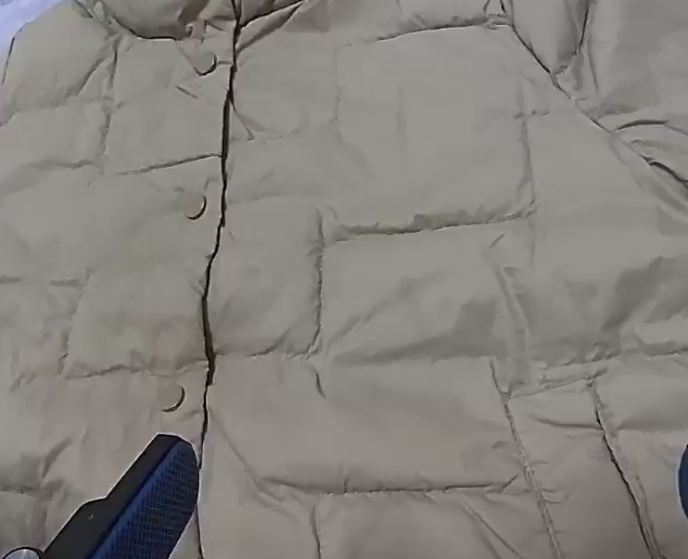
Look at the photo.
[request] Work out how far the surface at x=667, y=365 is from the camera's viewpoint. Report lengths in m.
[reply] approximately 0.212 m
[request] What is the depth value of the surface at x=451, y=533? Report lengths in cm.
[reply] approximately 20.5 cm
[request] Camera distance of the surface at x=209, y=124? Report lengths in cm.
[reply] approximately 32.1 cm
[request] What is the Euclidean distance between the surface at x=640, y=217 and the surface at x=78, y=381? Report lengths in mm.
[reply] approximately 285 mm
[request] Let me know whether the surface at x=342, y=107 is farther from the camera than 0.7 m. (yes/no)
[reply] no
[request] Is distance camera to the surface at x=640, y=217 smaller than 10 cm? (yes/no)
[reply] no
